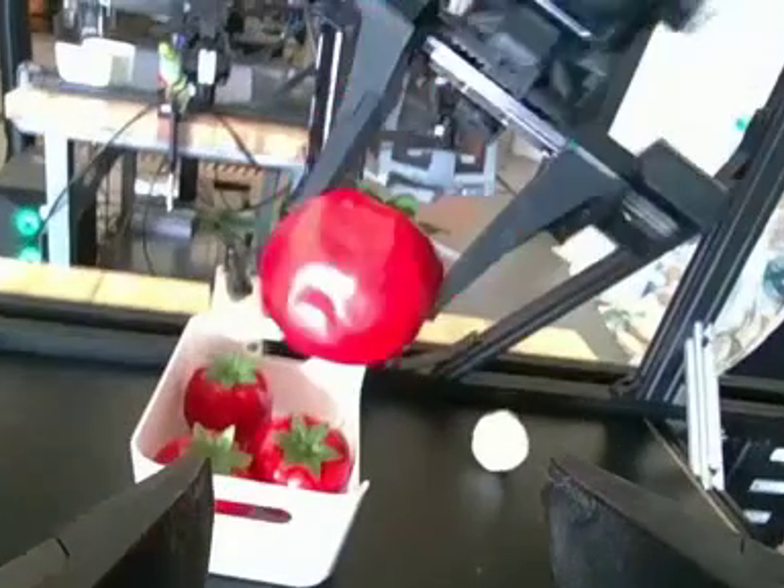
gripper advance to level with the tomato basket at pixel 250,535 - 23 cm
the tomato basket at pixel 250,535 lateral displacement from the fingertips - 5 cm to the left
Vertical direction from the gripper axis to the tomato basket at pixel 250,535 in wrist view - down
